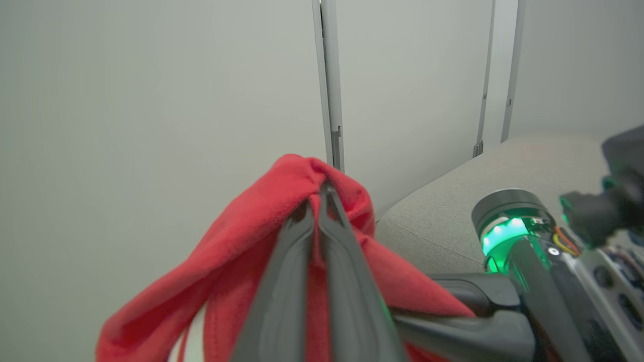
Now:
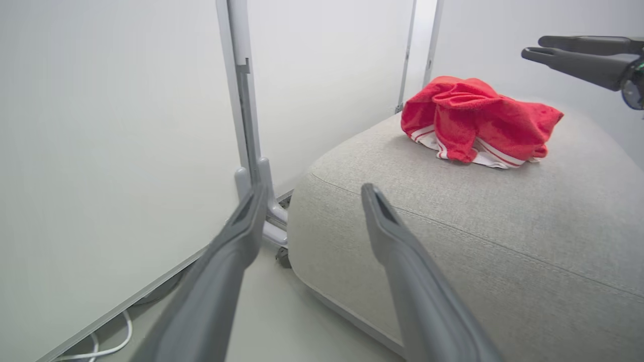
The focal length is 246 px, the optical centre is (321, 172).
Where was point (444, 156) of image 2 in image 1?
hidden
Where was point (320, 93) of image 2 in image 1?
[396, 143]
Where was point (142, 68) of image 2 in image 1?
[276, 143]
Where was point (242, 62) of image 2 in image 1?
[336, 129]
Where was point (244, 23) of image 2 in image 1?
[339, 103]
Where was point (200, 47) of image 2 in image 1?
[310, 124]
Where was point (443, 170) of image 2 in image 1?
hidden
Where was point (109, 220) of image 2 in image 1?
hidden
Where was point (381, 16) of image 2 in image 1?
[453, 68]
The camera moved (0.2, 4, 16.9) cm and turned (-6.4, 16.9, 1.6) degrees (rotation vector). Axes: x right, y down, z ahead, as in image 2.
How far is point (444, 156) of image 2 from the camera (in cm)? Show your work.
Match in image 1: hidden, so can't triangulate
Depth by eye ≈ 38.8 cm
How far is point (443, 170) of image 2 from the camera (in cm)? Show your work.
Match in image 1: hidden, so can't triangulate
Depth by eye ≈ 36.9 cm
